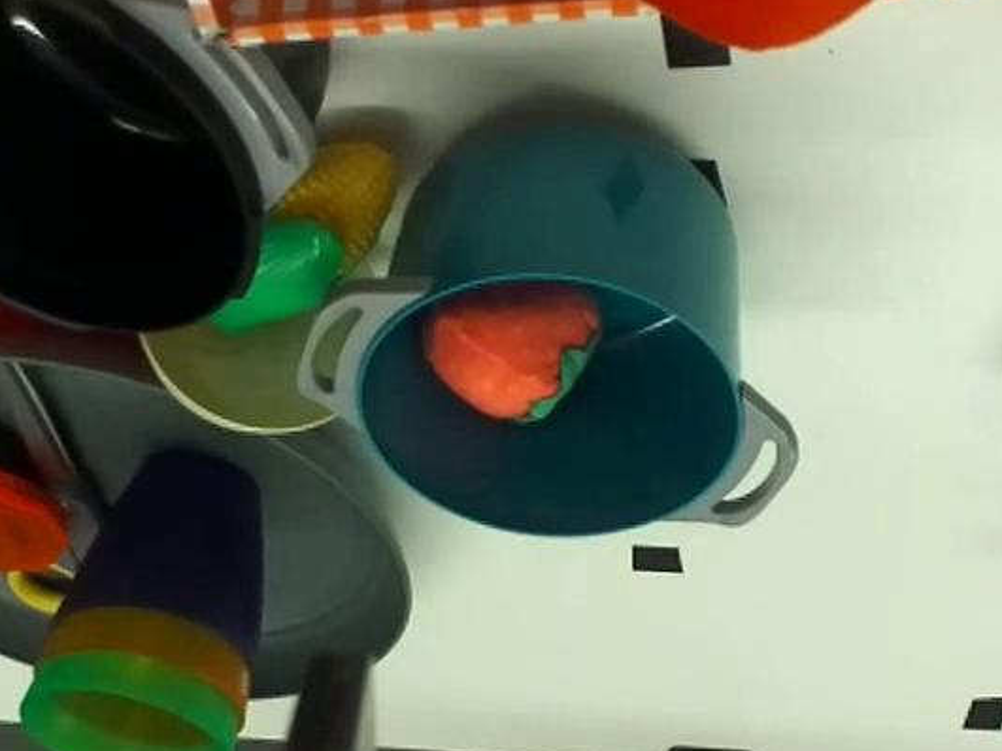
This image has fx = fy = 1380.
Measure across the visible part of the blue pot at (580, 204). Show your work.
Real size: about 12.9 cm
Edge pixels: (461, 516), (715, 190)
Size in the image = sqrt((715 - 461)^2 + (516 - 190)^2) = 413 px
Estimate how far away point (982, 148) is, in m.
0.41
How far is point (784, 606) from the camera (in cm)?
61.1
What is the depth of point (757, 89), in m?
0.40
